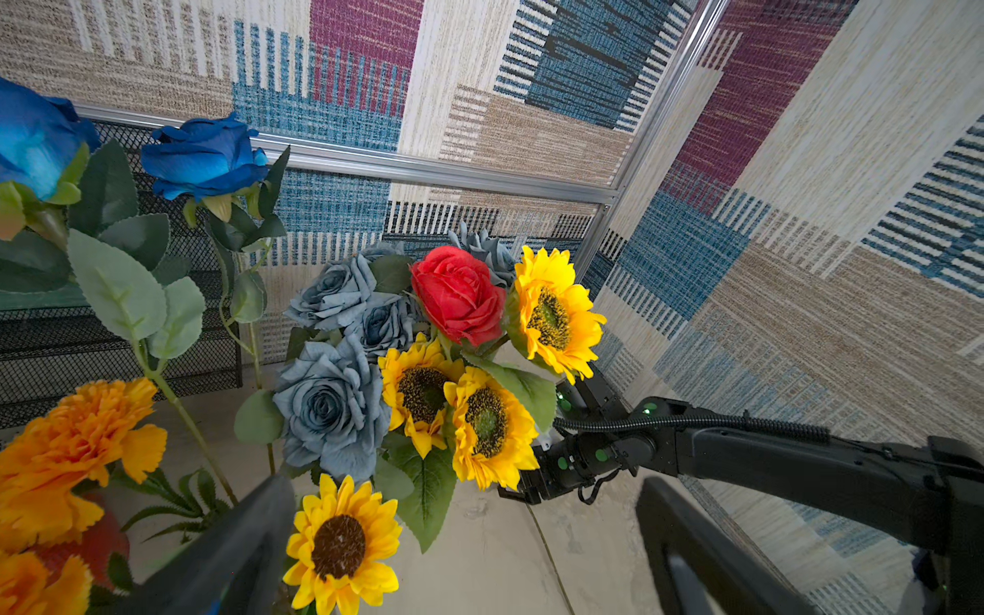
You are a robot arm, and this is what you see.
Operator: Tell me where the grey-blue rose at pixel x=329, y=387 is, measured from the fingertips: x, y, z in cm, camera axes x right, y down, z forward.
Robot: -10.3, 0.8, 14.6
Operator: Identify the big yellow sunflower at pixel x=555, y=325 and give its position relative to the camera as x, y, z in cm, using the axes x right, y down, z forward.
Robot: 5.5, 1.7, 24.1
